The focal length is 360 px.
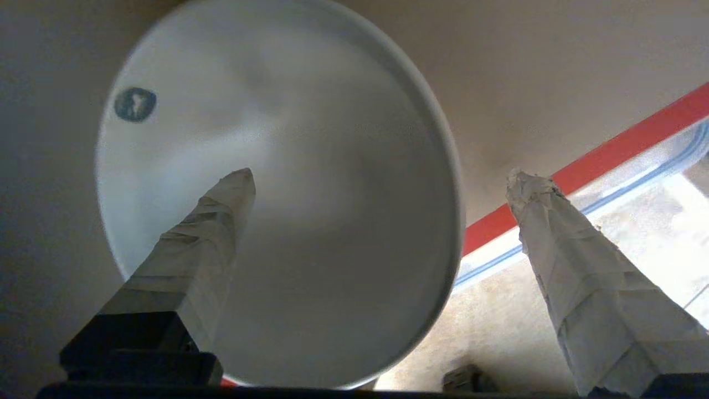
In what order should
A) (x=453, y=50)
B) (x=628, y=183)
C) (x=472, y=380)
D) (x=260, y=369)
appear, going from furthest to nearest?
1. (x=472, y=380)
2. (x=628, y=183)
3. (x=453, y=50)
4. (x=260, y=369)

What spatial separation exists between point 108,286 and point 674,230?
72.4cm

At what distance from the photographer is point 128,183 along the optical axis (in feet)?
0.405

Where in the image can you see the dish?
[311,167]

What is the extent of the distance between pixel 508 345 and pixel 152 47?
0.727 m

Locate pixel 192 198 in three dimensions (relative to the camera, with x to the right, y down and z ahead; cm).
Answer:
(-5.7, -0.1, 12.6)

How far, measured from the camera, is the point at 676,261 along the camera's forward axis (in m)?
0.549

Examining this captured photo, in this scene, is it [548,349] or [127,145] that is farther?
[548,349]

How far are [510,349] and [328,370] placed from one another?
2.209 ft

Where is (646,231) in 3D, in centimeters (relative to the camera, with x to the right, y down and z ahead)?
(46.0, 4.9, 55.7)

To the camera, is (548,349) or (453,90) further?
(548,349)

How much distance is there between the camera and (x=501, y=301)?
2.140 feet

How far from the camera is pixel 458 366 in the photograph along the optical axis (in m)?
0.699

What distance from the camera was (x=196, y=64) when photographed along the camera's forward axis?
107 mm

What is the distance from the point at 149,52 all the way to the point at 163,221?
0.054m

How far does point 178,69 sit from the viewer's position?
0.108m

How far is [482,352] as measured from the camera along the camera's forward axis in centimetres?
67.9

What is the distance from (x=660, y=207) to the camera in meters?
0.546
